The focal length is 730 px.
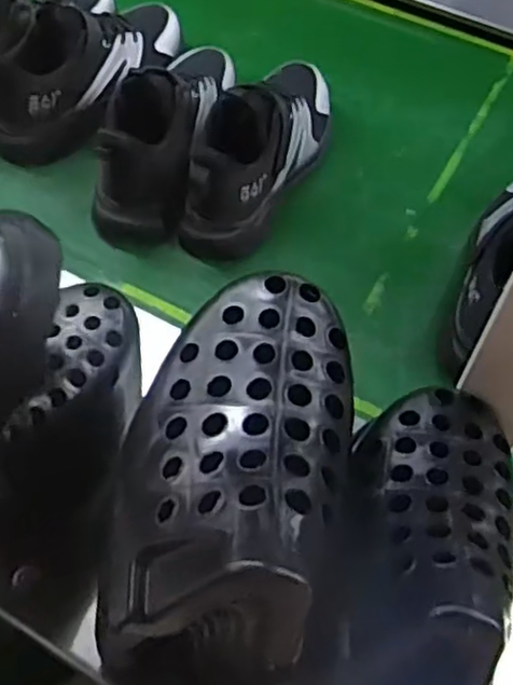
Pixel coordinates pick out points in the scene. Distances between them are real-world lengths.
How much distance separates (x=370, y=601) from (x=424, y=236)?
462 mm

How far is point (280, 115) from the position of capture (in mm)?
649

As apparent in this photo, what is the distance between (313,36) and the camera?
0.893 m

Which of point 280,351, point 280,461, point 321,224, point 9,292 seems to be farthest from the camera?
point 321,224

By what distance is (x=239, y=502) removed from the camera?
0.262 m

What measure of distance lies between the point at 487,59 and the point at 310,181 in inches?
11.31

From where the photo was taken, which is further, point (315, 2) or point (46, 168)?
point (315, 2)

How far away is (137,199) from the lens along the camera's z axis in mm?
652

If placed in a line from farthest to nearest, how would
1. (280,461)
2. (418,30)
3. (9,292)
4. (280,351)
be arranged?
(418,30) → (9,292) → (280,351) → (280,461)

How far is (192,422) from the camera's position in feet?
0.976

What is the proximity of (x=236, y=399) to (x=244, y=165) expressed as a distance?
1.262ft

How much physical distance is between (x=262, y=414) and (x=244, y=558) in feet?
0.197

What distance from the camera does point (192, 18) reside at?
3.057 ft

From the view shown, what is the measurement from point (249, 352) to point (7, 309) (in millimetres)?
129

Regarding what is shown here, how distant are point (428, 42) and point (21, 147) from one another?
50.6 cm

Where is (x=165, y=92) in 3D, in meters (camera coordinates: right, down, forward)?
(-0.084, -0.230, 0.649)

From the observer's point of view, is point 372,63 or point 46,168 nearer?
point 46,168

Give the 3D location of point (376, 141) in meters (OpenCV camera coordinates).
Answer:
(0.133, -0.222, 0.778)

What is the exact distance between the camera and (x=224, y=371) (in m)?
0.307

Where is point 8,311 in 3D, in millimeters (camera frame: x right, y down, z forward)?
(-120, -16, 359)

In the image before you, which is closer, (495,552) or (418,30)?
(495,552)

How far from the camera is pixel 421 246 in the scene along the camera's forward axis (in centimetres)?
68.8

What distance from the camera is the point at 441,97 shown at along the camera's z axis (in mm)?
799
